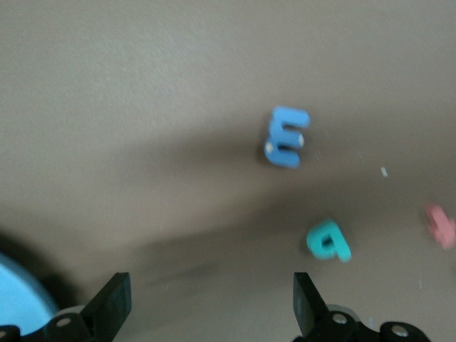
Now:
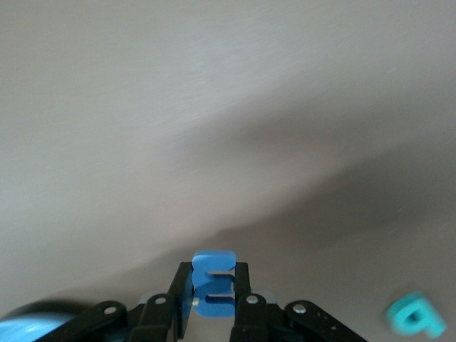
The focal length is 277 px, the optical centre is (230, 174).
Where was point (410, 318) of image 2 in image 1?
[323, 242]
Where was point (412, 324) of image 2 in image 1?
[326, 248]
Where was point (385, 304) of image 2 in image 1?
[302, 231]
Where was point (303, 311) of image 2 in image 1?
on the gripper
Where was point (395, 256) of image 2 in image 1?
[315, 182]
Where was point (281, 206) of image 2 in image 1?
[215, 122]
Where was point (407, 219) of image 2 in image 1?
[328, 146]
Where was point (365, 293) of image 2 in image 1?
[286, 219]
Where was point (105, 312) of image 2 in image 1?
on the gripper
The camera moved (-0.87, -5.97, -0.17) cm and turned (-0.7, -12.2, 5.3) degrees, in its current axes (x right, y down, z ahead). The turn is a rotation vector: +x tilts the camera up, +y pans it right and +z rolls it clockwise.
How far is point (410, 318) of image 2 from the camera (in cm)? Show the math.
Match in image 1: (323, 242)
Lens distortion: small
Corrected for the turn = (323, 242) rotated by (0.7, 12.2, -5.3) degrees = (401, 233)
Shift in y = 233 - 318 = -85 px
Pixels from centre = 233 - 174 = 59 px
Depth = (focal length · move down - pixels from centre · move ahead) / shift = (277 · (-5.97) - 59 · (-0.17)) / (-85) = (-1653.69 - (-10.03)) / (-85) = -1643.66 / (-85) = 19.3 cm
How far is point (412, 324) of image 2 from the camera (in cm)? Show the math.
Match in image 1: (326, 248)
Lens distortion: small
Corrected for the turn = (326, 248) rotated by (0.7, 12.2, -5.3) degrees = (405, 239)
Shift in y = 239 - 324 = -85 px
Pixels from centre = 239 - 174 = 65 px
Depth = (focal length · move down - pixels from centre · move ahead) / shift = (277 · (-5.97) - 65 · (-0.17)) / (-85) = (-1653.69 - (-11.05)) / (-85) = -1642.64 / (-85) = 19.3 cm
